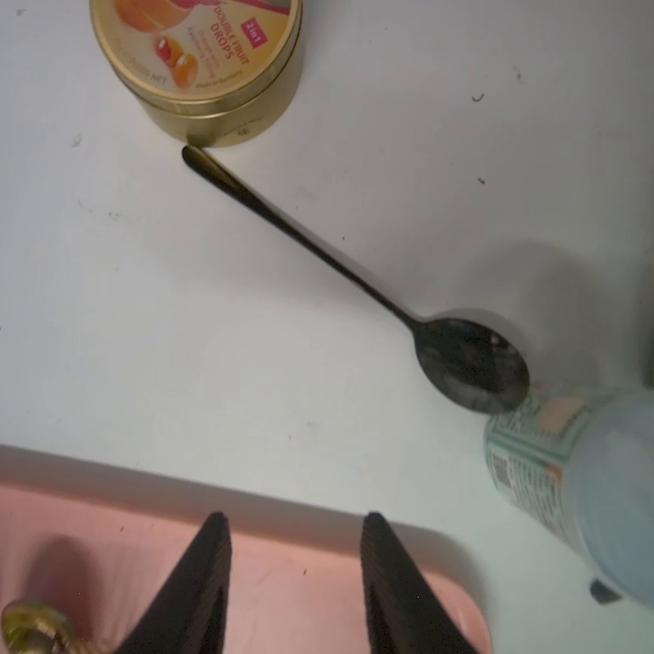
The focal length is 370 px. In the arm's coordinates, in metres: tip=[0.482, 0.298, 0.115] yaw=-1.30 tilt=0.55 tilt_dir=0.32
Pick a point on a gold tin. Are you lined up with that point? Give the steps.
Gold tin: at (204, 69)
Going straight down, the gripper lands at: (301, 445)
Error right in the picture ≈ -0.045 m
Error up in the picture ≈ 0.165 m
Picture right, in the arm's axes = (cos(yaw), sin(yaw)) = (cos(-1.30), sin(-1.30)) = (0.267, -0.964)
Picture up, in the arm's axes = (-sin(yaw), cos(yaw)) = (0.964, 0.267)
Move = error right * picture right + error up * picture up = -0.045 * (0.267, -0.964) + 0.165 * (0.964, 0.267) = (0.147, 0.087) m
New position = tip + move = (0.482, 0.298) + (0.147, 0.087) = (0.629, 0.385) m
Length of the move = sqrt(0.147^2 + 0.087^2) = 0.171 m
Lined up (within 0.02 m)? 0.171 >= 0.02, so no
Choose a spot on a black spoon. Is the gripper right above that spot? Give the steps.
Black spoon: at (335, 265)
Going straight down, the gripper lands at: (301, 445)
Error right in the picture ≈ 0.019 m
Error up in the picture ≈ 0.089 m
Picture right, in the arm's axes = (cos(yaw), sin(yaw)) = (cos(-1.30), sin(-1.30)) = (0.267, -0.964)
Picture up, in the arm's axes = (-sin(yaw), cos(yaw)) = (0.964, 0.267)
Move = error right * picture right + error up * picture up = 0.019 * (0.267, -0.964) + 0.089 * (0.964, 0.267) = (0.091, 0.005) m
New position = tip + move = (0.482, 0.298) + (0.091, 0.005) = (0.573, 0.303) m
Length of the move = sqrt(0.091^2 + 0.005^2) = 0.091 m
Lined up (within 0.02 m)? 0.091 >= 0.02, so no
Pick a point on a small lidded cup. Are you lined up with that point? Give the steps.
Small lidded cup: at (617, 482)
Going straight down, the gripper lands at: (301, 445)
Error right in the picture ≈ 0.107 m
Error up in the picture ≈ 0.005 m, ignoring height (the point only appears below the landing spot because of the viewpoint)
Picture right, in the arm's axes = (cos(yaw), sin(yaw)) = (cos(-1.30), sin(-1.30)) = (0.267, -0.964)
Picture up, in the arm's axes = (-sin(yaw), cos(yaw)) = (0.964, 0.267)
Move = error right * picture right + error up * picture up = 0.107 * (0.267, -0.964) + 0.005 * (0.964, 0.267) = (0.033, -0.102) m
New position = tip + move = (0.482, 0.298) + (0.033, -0.102) = (0.515, 0.196) m
Length of the move = sqrt(0.033^2 + (-0.102)^2) = 0.107 m
Lined up (within 0.02 m)? 0.107 >= 0.02, so no
